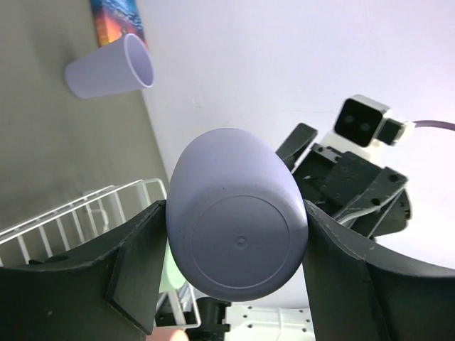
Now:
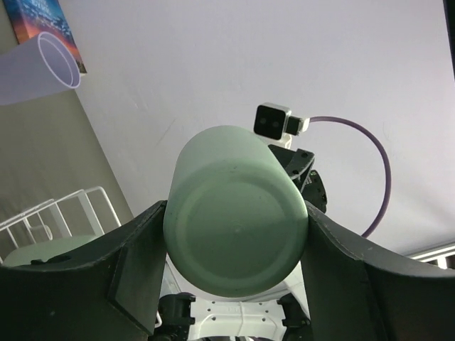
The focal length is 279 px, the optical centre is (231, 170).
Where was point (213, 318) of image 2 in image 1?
[249, 326]
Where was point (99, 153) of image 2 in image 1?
[155, 145]
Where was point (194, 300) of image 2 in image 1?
[229, 304]
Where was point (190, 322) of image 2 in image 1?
[225, 329]
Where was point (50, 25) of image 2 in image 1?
[126, 19]
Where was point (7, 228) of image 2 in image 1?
[73, 211]
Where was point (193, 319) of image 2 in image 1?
[228, 326]
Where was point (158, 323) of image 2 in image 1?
[194, 325]
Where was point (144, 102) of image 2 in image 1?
[202, 99]
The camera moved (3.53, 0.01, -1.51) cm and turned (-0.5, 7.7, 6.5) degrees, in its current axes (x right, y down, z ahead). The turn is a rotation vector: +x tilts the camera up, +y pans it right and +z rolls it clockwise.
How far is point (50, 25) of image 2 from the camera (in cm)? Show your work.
In image 1: (126, 19)
Lens distortion: small
Corrected for the turn = (126, 19) rotated by (0.5, -7.7, -6.5) degrees = (62, 21)
Parallax in x = 62 - 50 = 12 px
Pixels from centre = 62 - 231 = -169 px
Depth = (focal length * move right - pixels from centre * move ahead) / parallax = (279 * 3.53 - (-169) * (-1.51)) / 12 = (984.87 - 255.19) / 12 = 729.68 / 12 = 60.8 cm
